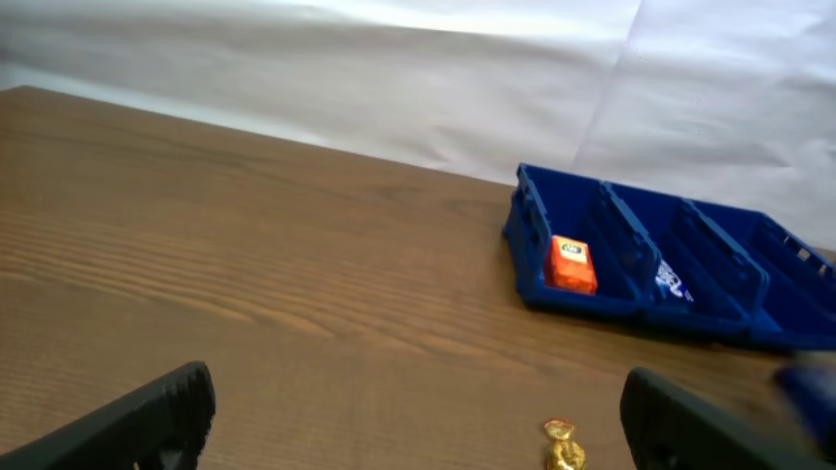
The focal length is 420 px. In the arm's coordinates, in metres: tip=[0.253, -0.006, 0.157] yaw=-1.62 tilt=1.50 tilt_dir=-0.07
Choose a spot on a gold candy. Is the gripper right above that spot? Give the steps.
Gold candy: pixel (563, 445)
Spot straight below the gripper: below the image
Gap right in the image ≈ 0.124 m
Gap up in the image ≈ 0.103 m
Image right, in the arm's axes = (cos(yaw), sin(yaw)) = (cos(-1.62), sin(-1.62)) = (-0.049, -0.999)
Image up, in the arm's axes = (-sin(yaw), cos(yaw)) = (0.999, -0.049)
Move = gap right * image right + gap up * image up = 0.124 * (-0.049, -0.999) + 0.103 * (0.999, -0.049) = (0.097, -0.129) m
New position = tip + move = (0.253, -0.006) + (0.097, -0.129) = (0.350, -0.135) m
Length of the move = sqrt(0.097^2 + (-0.129)^2) = 0.161 m
Lined up (within 0.02 m)? 0.161 >= 0.02, so no
